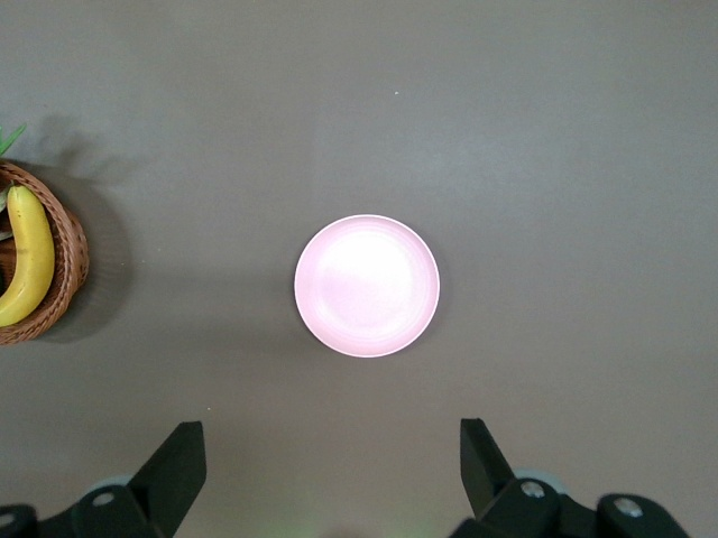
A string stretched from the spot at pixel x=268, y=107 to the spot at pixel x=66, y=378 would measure 50.1 cm.
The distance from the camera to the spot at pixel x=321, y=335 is 60.6 cm.
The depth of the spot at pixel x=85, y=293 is 62.7 cm.
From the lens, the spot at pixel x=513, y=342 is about 61.5 cm away.
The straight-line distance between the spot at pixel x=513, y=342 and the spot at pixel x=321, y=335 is 27.2 cm.
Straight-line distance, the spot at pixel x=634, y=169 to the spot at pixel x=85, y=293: 78.7 cm.
